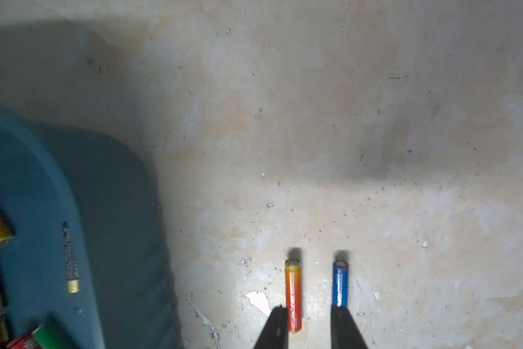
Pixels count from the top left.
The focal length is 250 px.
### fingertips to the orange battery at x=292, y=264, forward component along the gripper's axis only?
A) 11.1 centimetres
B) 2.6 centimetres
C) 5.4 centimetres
C) 5.4 centimetres

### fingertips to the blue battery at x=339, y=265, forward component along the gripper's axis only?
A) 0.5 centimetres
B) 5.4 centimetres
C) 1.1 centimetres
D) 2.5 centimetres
B) 5.4 centimetres

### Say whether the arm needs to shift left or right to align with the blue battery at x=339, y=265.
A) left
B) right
B) right

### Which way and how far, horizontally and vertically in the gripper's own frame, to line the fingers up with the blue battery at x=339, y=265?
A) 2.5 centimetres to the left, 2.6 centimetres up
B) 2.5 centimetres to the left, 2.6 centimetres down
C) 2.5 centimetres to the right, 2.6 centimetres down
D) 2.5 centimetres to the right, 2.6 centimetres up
C) 2.5 centimetres to the right, 2.6 centimetres down

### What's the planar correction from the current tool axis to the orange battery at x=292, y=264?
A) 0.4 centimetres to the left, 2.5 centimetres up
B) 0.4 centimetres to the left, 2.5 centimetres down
B) 0.4 centimetres to the left, 2.5 centimetres down

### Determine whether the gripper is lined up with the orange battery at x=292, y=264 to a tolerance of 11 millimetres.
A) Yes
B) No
B) No

